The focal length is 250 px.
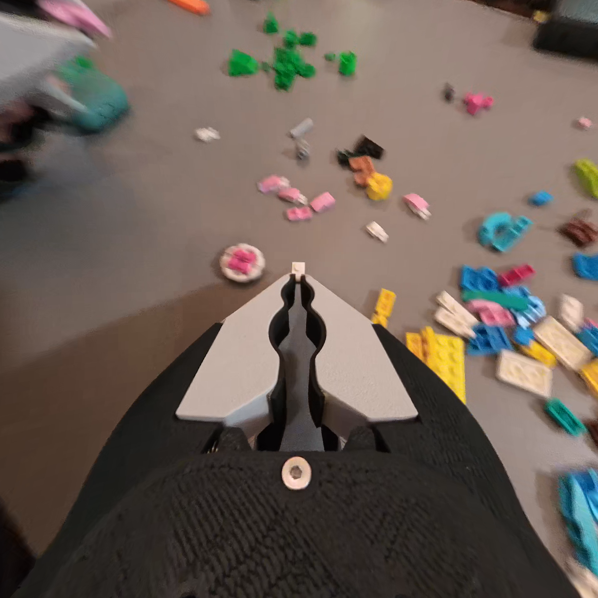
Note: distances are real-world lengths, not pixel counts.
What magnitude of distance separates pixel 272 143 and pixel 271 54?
126 mm

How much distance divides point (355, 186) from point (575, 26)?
247 mm

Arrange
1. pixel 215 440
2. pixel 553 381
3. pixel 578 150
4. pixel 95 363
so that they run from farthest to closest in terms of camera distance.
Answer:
pixel 578 150, pixel 95 363, pixel 553 381, pixel 215 440

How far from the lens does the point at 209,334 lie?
92 mm

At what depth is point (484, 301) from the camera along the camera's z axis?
15.3 cm

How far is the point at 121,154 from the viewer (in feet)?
0.737

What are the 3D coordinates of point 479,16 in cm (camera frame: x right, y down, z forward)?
(19.1, -29.8, 26.4)

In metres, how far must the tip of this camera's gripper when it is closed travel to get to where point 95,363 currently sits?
0.143

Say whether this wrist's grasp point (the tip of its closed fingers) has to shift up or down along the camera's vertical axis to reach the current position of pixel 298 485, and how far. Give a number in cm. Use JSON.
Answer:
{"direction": "down", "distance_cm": 5.3}

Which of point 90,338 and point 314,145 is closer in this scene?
point 90,338

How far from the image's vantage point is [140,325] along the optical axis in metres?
0.170

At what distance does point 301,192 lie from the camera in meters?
0.200

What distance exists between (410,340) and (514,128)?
8.27 inches

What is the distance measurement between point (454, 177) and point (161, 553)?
252 mm

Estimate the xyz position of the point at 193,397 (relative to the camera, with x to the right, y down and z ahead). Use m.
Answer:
(-0.029, 0.027, 0.069)

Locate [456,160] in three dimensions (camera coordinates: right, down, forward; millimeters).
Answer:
(127, -112, 202)

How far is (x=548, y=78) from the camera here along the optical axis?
228 mm

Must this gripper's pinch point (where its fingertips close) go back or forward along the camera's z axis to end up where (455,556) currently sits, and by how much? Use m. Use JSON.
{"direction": "back", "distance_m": 0.113}

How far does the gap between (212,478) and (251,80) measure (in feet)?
1.064

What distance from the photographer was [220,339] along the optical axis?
3.52 inches

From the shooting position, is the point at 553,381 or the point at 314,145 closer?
the point at 553,381

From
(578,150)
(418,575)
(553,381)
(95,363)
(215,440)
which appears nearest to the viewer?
(418,575)

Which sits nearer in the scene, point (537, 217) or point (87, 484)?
point (87, 484)

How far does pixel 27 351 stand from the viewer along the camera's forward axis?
168 mm

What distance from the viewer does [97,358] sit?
16.4 cm

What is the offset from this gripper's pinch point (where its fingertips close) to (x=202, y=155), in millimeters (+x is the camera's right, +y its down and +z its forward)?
(-84, -112, 66)
